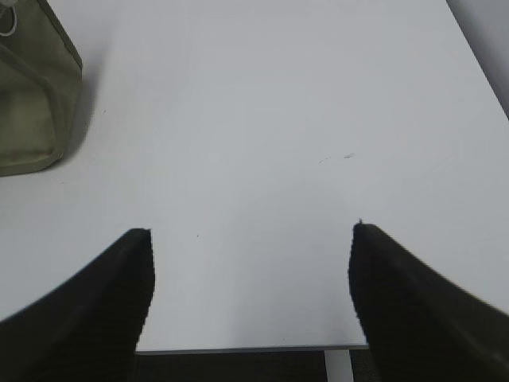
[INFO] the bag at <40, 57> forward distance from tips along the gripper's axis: 0.317 metres
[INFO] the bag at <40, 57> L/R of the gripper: left
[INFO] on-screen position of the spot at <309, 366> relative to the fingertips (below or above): below
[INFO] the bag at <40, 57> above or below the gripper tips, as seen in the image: above
